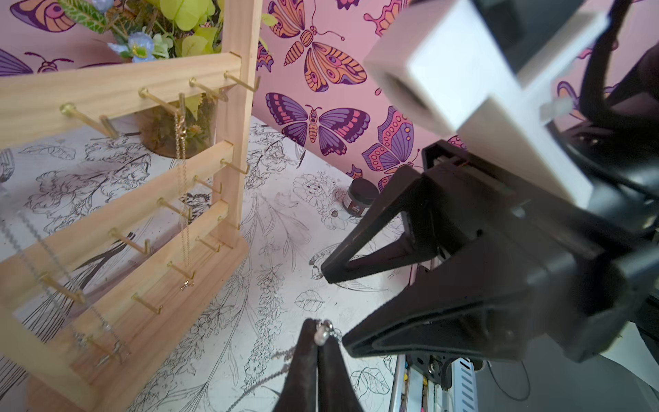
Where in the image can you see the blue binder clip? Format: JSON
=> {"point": null}
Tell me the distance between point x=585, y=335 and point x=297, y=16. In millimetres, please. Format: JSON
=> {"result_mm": 699}
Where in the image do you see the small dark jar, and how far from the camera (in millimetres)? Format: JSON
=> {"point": [360, 196], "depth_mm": 520}
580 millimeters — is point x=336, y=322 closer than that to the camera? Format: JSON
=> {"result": true}
